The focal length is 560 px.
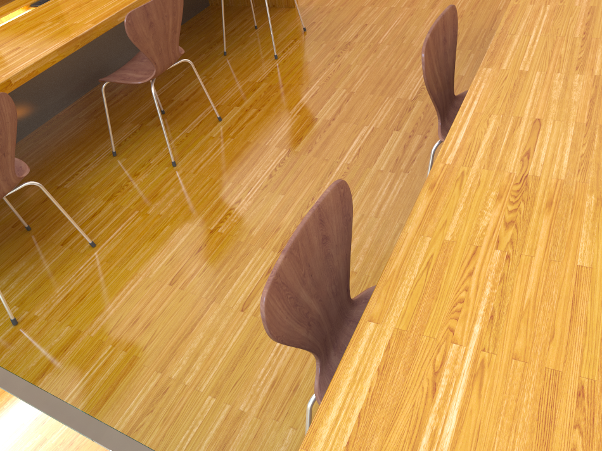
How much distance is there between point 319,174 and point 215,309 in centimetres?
79

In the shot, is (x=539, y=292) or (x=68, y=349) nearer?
(x=539, y=292)

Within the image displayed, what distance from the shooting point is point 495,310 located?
963mm

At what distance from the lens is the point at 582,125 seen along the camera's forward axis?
1.34 meters

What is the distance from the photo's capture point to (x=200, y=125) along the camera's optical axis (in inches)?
112

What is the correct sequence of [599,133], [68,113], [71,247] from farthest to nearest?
[68,113], [71,247], [599,133]

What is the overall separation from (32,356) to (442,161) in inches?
56.5

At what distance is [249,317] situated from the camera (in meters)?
1.83

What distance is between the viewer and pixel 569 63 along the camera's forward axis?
1578 mm

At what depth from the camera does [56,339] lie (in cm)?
188

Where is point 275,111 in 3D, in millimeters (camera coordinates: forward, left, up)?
(2849, 130, 577)

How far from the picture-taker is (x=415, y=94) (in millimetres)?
2783

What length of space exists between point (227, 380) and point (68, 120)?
2062mm

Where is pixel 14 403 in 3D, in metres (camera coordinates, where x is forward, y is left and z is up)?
(0.80, 0.40, -0.25)

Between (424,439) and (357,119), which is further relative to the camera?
(357,119)

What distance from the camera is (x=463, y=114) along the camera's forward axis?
1.45 metres

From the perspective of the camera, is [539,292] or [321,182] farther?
[321,182]

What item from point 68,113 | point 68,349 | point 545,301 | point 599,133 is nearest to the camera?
point 545,301

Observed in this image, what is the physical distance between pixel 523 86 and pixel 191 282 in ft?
4.08

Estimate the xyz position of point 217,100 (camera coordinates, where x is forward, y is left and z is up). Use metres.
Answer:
(3.03, 0.45, 0.68)

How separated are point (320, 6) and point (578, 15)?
2375 mm

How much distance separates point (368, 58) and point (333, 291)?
2273 mm

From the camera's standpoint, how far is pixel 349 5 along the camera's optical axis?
151 inches
